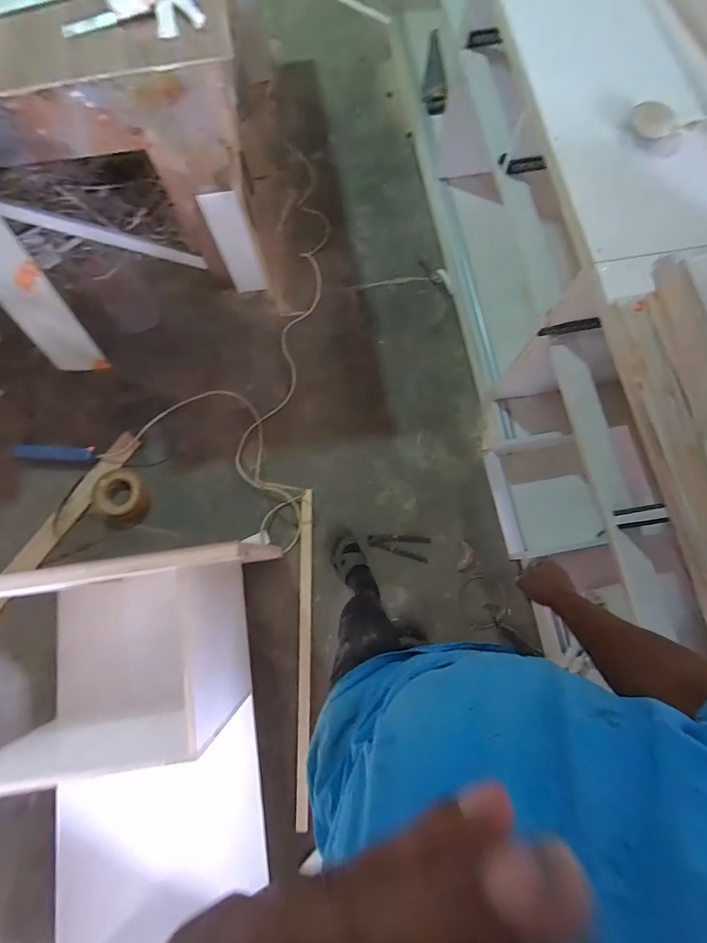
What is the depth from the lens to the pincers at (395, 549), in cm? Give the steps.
Edge pixels: (369, 534), (428, 545)
Physical size across the view ≈ 21.2 cm
Size in pixels = √((428 − 369)² + (545 − 534)²) = 60 px
Focal length ≈ 390 px
Depth = focal length × physical size / size in pixels = 390 × 21.2 / 60 = 137.8 cm
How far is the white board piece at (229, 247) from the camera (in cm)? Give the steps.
Edge pixels: (214, 192), (258, 292)
Physical size across the view ≈ 38.2 cm
Size in pixels = √((258 − 214)² + (292 − 192)²) = 109 px
Depth = focal length × physical size / size in pixels = 390 × 38.2 / 109 = 136.7 cm
